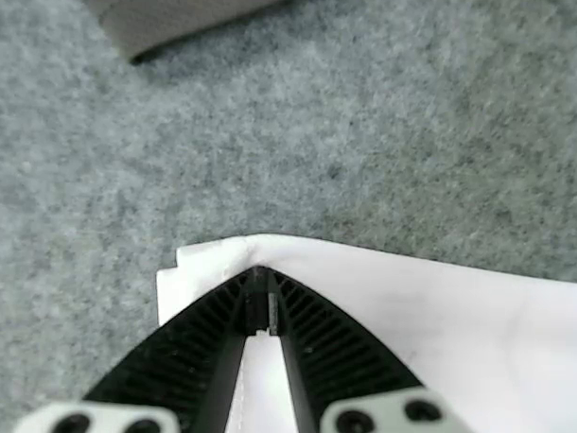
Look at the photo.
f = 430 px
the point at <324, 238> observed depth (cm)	12.0
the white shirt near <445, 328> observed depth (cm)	12.7
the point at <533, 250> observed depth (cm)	12.3
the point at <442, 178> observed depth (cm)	11.8
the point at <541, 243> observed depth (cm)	12.3
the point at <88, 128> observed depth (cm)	11.2
